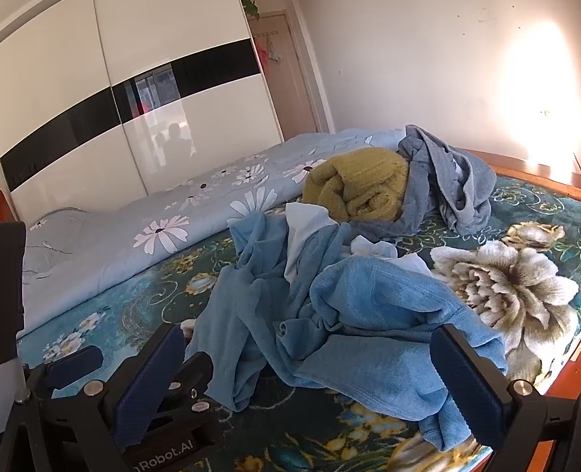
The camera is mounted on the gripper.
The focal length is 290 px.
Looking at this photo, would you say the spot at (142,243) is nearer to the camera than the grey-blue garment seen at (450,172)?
no
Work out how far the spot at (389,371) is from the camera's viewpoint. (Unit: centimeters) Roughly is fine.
18
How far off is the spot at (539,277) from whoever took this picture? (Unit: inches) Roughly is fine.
11
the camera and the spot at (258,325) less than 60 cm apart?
yes
